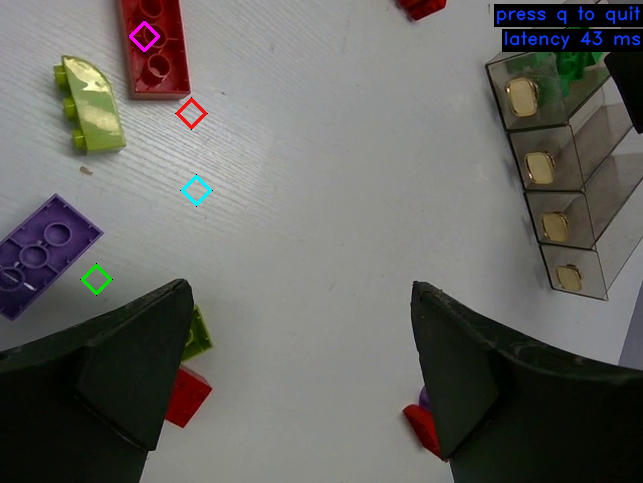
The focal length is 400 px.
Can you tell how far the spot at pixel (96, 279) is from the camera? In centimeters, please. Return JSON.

{"estimate_cm": 24.2}

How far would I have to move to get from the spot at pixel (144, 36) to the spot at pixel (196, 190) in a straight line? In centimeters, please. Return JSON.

{"estimate_cm": 9.5}

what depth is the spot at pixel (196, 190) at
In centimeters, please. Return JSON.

{"estimate_cm": 26.8}

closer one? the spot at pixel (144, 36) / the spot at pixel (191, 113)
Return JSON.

{"estimate": "spot at pixel (144, 36)"}

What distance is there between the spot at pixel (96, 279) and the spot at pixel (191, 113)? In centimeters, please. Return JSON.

{"estimate_cm": 12.2}

